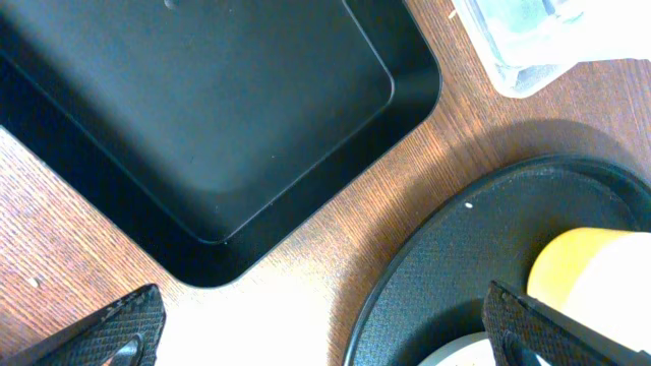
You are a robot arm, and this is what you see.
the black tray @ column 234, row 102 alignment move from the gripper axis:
5.7 centimetres to the left; 2.8 centimetres up
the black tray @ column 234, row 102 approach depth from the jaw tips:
13.6 centimetres
